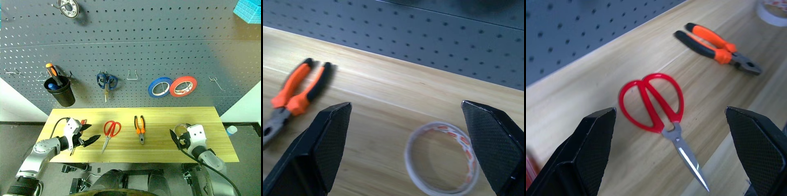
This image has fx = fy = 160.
Answer this for the image: pixel <679, 45> closer to the camera than the red-handled scissors at <657, 107>?
nope
Answer this for the image: pixel <686, 52> closer to the camera than pixel <565, 47>?
nope
Answer this for the image: pixel <554, 20> closer to the camera than pixel <588, 37>?
yep
What's the depth of pixel <610, 15> in this frame?
Somewhere near 0.244m.
Give the depth of pixel <532, 113> relative to the camera.
Roughly 0.213m from the viewpoint.
